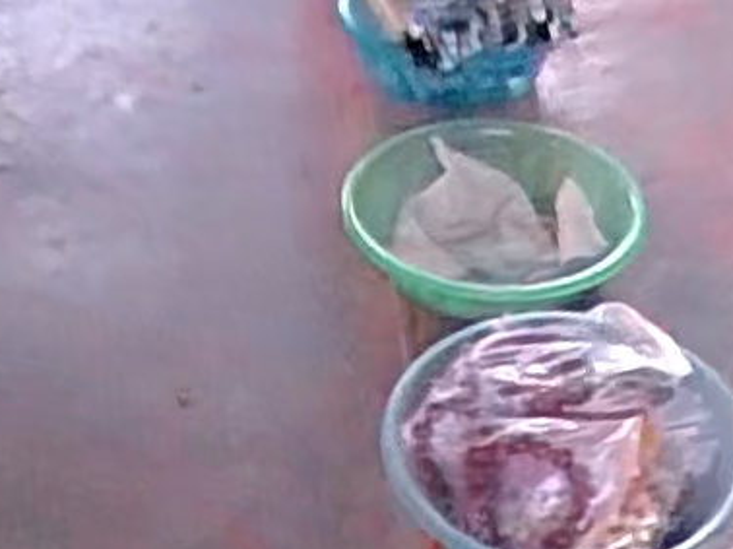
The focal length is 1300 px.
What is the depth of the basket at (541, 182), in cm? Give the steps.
Opposite edges: (347, 237), (641, 191)
Physical size ~ 24.4 cm
Apparent size = sqrt((641 - 347)**2 + (237 - 191)**2) = 298 px
Distance from the camera = focal length * physical size / apparent size = 1300 * 24.4 / 298 = 106.4 cm
